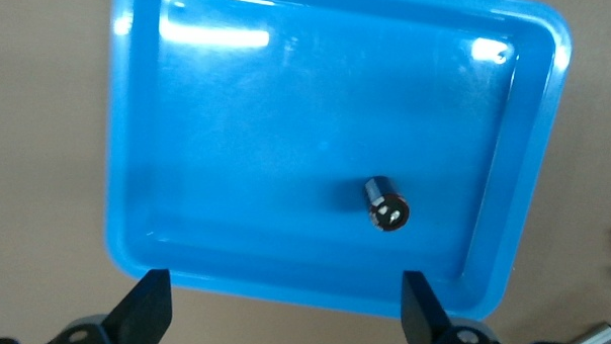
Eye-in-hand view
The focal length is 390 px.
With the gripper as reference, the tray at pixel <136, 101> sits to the left.
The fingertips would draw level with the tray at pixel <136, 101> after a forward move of 0.145 m.
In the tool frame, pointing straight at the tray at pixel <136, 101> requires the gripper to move up.
